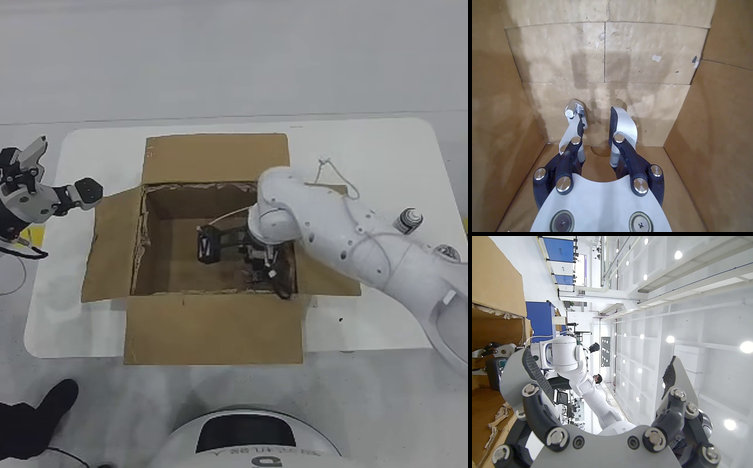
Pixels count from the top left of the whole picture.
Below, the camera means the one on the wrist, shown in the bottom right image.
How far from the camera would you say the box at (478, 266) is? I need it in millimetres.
~170 millimetres
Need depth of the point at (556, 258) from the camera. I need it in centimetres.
~408 centimetres
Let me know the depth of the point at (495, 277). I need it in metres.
~0.22 metres
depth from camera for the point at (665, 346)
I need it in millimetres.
~7205 millimetres
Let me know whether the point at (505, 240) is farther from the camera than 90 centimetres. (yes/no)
Yes
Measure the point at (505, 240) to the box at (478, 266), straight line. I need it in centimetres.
~254 centimetres
